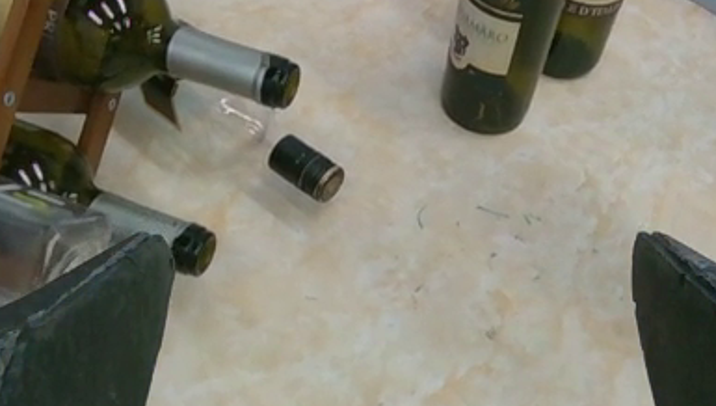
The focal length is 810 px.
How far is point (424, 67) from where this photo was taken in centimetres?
69.2

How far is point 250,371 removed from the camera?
1.643ft

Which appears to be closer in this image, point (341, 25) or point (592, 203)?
point (592, 203)

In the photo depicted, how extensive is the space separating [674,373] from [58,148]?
1.371 ft

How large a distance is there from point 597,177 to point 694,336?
527 millimetres

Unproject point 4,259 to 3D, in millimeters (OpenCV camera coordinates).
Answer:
(-145, 23, 338)

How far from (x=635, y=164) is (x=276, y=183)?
28.7 centimetres

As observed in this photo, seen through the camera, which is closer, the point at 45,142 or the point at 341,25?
the point at 45,142

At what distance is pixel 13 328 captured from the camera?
0.100 m

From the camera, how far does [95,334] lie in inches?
4.59

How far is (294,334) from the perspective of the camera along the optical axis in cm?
51.9

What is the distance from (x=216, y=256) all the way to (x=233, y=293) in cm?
3.2

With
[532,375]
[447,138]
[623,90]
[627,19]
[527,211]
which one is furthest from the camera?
[627,19]

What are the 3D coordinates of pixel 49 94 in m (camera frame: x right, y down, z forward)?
(-0.176, -0.062, 0.464)

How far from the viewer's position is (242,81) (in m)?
0.438

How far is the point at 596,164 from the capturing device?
0.634 meters

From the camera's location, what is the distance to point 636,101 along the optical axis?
2.253ft

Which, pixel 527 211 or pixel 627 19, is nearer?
pixel 527 211

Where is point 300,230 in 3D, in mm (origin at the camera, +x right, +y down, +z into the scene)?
(-40, 18, 571)

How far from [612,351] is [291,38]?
1.228 feet

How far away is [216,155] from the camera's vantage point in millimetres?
609

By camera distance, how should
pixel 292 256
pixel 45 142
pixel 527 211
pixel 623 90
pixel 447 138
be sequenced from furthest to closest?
pixel 623 90 > pixel 447 138 > pixel 527 211 > pixel 292 256 > pixel 45 142

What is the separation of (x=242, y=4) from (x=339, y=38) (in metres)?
0.097
